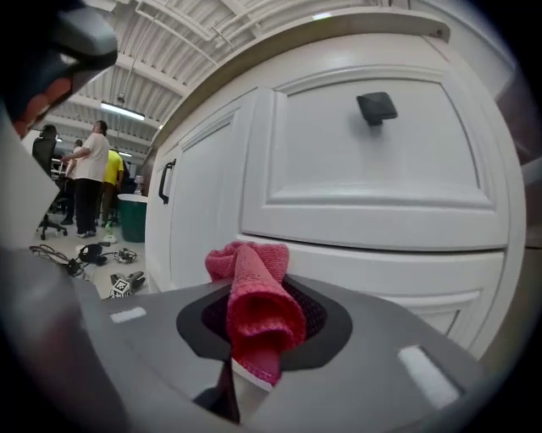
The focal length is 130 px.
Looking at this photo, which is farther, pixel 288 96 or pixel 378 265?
pixel 288 96

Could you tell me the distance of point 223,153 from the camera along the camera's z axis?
186 mm

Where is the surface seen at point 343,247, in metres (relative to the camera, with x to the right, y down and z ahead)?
(0.061, 0.028, 0.098)

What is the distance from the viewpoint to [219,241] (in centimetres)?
17.1

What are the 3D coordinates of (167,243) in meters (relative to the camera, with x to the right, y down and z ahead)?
(-0.291, 0.083, 0.293)

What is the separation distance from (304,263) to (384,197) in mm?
88

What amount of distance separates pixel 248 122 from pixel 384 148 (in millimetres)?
170

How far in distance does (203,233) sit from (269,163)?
0.160 m

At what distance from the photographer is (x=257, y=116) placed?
152mm

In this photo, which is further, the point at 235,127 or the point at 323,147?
the point at 235,127

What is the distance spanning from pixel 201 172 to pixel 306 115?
19.9 cm

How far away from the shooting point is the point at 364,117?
0.085 meters

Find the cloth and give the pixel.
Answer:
[253, 304]

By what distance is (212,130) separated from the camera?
8.35 inches

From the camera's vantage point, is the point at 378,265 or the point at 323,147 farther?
the point at 323,147

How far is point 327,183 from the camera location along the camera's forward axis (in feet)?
0.356

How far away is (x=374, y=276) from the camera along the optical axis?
3.12 inches

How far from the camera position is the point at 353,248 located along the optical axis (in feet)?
0.309
